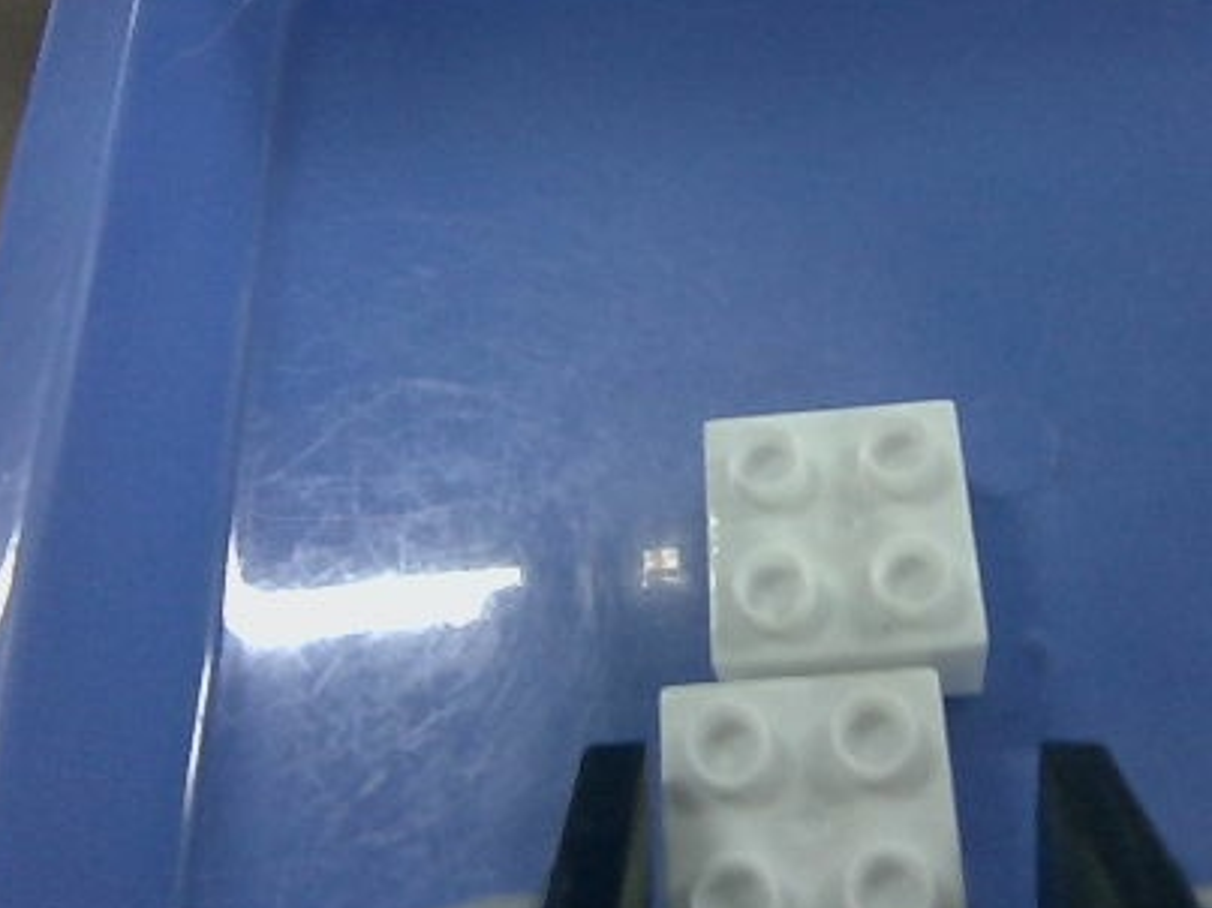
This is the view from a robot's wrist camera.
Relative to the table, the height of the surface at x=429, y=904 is 0 cm.
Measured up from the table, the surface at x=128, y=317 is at 2 cm.
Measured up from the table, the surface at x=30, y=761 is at 2 cm.
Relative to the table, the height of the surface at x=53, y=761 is 2 cm.
